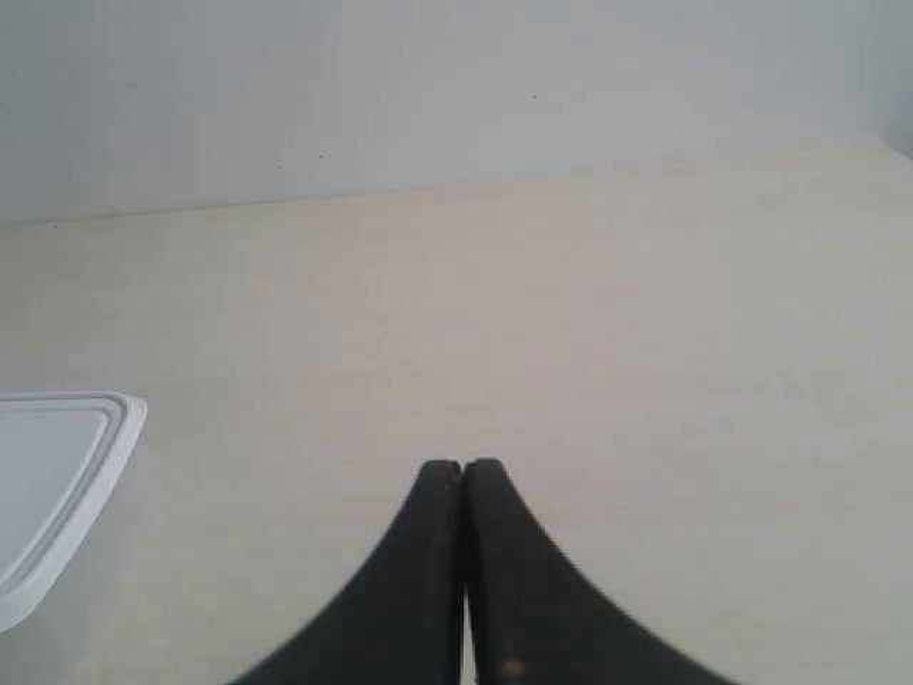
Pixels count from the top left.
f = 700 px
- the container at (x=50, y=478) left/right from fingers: Left 18.0 centimetres.
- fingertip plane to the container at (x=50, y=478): 17.3 centimetres.
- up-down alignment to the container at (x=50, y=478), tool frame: Down 10.6 centimetres.
